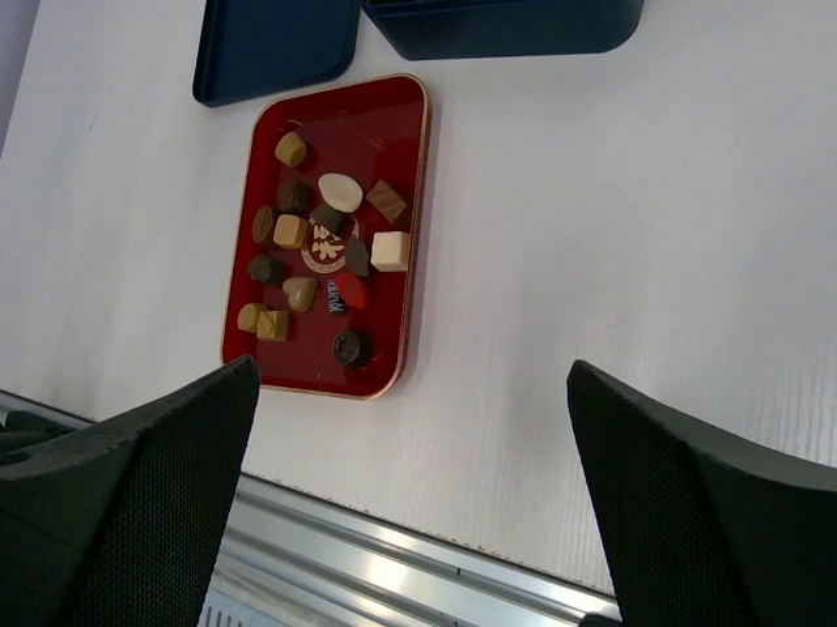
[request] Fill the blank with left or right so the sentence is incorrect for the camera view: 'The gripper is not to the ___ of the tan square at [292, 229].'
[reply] right
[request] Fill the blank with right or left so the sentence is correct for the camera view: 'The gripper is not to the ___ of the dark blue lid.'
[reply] left
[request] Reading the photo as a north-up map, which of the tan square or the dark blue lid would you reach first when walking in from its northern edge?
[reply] the dark blue lid
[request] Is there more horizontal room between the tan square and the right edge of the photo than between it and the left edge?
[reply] yes
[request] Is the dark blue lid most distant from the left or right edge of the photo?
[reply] right
